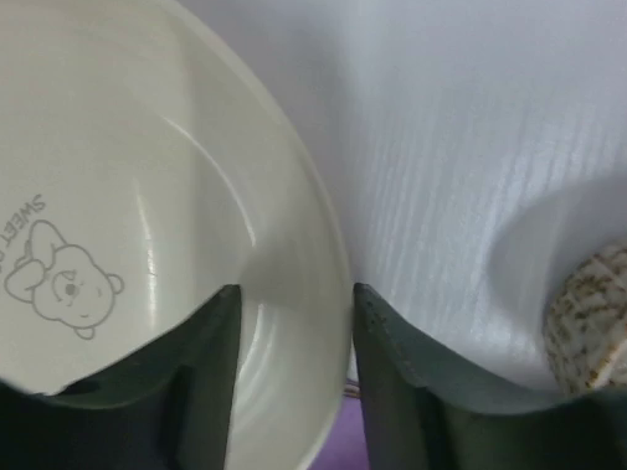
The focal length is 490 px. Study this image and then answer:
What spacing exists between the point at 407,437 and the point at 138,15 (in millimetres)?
113

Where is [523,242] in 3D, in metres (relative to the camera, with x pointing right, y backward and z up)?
(0.060, -0.140, -0.002)

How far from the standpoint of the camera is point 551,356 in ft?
0.467

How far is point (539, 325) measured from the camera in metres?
0.148

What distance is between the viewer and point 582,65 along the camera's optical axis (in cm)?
12.4

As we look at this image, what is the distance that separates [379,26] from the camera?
0.126m

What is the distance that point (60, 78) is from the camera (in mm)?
129

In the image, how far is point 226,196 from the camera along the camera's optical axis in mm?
138

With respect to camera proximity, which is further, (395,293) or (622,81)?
(395,293)

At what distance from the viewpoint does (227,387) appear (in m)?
0.116

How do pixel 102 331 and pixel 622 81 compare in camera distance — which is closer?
pixel 622 81

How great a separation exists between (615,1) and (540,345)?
0.313 feet

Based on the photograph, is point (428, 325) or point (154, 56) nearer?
point (154, 56)

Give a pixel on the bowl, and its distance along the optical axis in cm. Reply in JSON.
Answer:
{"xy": [76, 185], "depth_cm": 13.8}

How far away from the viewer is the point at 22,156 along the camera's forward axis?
13.6 cm

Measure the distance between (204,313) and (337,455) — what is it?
88mm

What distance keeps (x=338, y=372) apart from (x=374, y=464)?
3.8 centimetres

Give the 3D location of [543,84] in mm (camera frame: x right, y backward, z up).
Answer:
(59, -127, 39)
